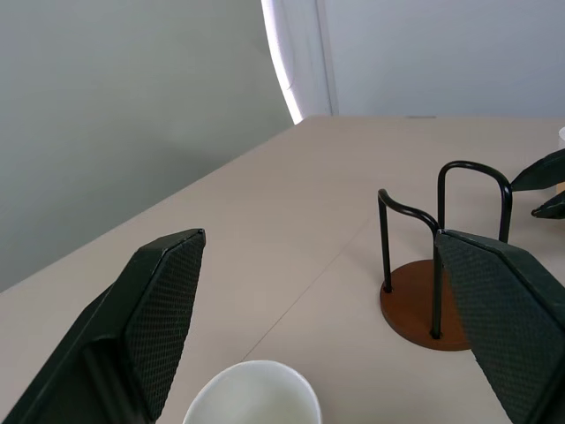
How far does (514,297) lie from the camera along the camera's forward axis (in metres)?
0.068

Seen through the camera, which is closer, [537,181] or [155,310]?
[155,310]

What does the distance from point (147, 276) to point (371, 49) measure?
3.089 feet

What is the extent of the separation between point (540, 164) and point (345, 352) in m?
0.224

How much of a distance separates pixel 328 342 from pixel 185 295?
25.3cm

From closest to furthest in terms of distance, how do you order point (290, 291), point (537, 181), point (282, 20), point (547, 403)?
point (547, 403), point (537, 181), point (290, 291), point (282, 20)

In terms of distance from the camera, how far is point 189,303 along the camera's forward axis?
89 mm

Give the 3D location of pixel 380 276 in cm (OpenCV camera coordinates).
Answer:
(10.1, 6.6, 36.5)

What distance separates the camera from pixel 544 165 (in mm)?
281

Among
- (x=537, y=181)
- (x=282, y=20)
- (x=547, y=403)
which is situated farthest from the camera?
(x=282, y=20)

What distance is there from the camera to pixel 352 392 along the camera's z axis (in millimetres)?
266

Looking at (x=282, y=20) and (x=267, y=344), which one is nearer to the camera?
(x=267, y=344)

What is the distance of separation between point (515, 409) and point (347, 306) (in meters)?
0.277

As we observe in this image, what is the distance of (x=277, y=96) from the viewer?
972 mm

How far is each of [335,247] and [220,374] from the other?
0.239 meters

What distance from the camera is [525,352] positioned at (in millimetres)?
65

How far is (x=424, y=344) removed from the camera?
0.282 m

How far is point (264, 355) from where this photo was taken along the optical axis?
0.315m

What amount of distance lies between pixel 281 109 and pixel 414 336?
2.665 feet

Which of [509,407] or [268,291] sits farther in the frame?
[268,291]

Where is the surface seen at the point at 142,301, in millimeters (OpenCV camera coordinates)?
(-26, 16, 64)

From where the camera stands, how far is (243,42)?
2.870 ft

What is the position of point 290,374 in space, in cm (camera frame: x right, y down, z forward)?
(0.4, 9.4, 20.1)
